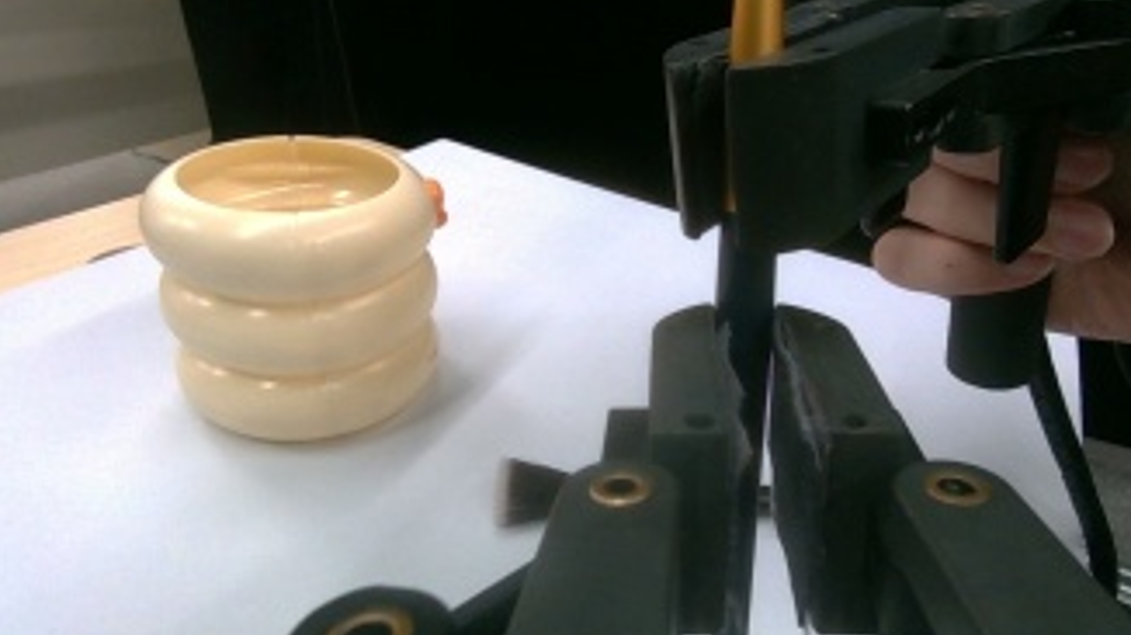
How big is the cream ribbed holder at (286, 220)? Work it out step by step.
Physical span ≈ 12.7 cm
Opposite edges: (289, 137), (289, 438)
Apparent span = 438 - 137 = 301 px
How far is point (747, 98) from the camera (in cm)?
8.8
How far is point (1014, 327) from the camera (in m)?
0.197
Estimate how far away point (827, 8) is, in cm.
13.2
